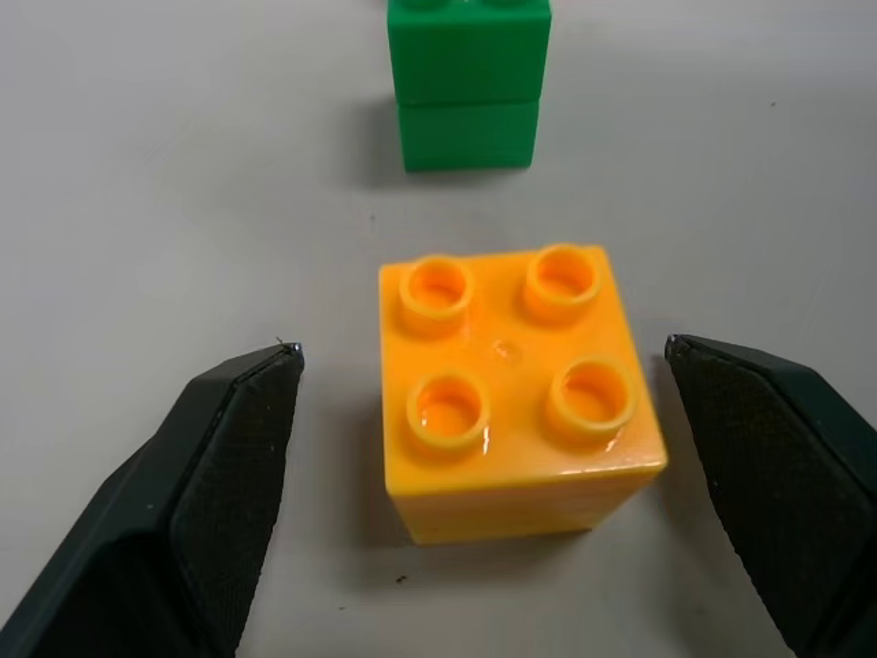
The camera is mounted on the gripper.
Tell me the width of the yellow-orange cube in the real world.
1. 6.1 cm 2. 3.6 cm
2. 3.6 cm
